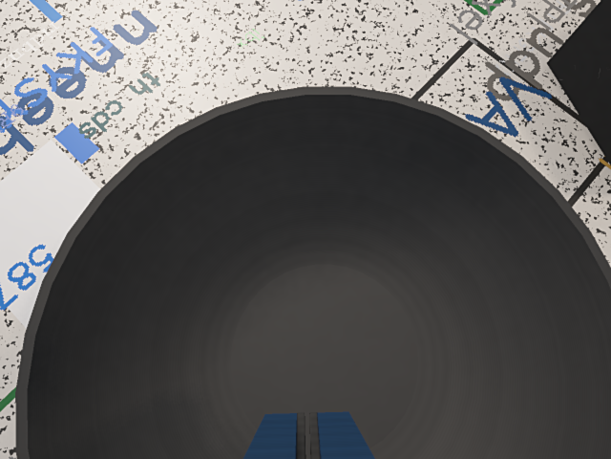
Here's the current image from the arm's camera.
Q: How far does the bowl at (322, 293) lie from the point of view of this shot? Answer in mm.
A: Approximately 167 millimetres.
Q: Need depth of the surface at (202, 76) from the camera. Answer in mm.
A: Approximately 196 millimetres.
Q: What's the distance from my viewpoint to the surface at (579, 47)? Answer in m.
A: Approximately 0.180 metres.
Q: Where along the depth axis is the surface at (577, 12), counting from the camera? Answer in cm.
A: Approximately 20.8 centimetres.
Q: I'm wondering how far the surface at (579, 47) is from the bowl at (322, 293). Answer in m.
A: Approximately 0.148 metres.
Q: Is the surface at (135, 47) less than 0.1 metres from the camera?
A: No.
